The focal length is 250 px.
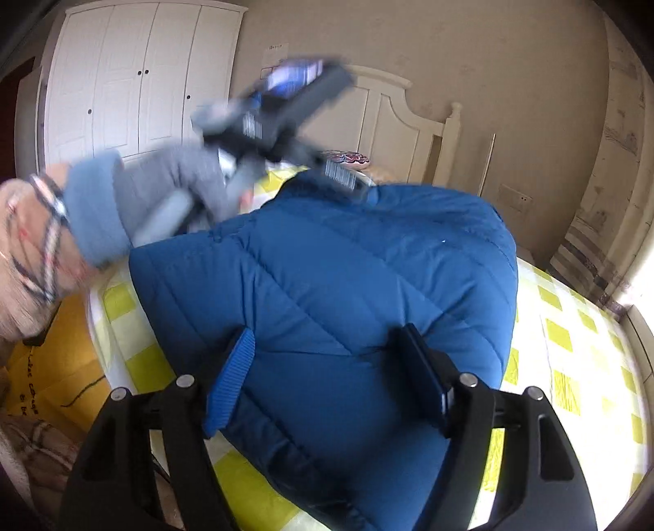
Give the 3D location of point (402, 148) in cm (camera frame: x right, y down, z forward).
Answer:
(38.3, -60.9, 112.8)

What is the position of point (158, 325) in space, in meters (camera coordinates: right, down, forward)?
(-0.093, 0.031, 0.116)

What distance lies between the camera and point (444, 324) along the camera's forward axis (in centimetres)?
11.8

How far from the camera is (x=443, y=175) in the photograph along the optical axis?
1052 millimetres

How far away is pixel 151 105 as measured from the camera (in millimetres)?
1288

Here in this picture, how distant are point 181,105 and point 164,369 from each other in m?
2.21

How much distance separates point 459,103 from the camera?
87.8cm

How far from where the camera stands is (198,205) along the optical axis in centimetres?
18.7

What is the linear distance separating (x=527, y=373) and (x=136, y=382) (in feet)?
1.15

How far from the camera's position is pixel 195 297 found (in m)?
0.12

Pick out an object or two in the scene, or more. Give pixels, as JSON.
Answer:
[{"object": "white wardrobe", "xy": [135, 73]}, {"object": "jacket", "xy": [348, 278]}]

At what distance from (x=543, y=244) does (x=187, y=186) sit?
1.33 m

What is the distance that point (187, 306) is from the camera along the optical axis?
12.1 cm

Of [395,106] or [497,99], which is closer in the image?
[497,99]

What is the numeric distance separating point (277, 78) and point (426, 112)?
3.875 ft

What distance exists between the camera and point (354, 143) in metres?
1.28

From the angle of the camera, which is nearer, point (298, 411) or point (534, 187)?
point (298, 411)

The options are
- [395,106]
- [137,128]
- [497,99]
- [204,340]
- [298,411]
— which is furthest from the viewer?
[137,128]
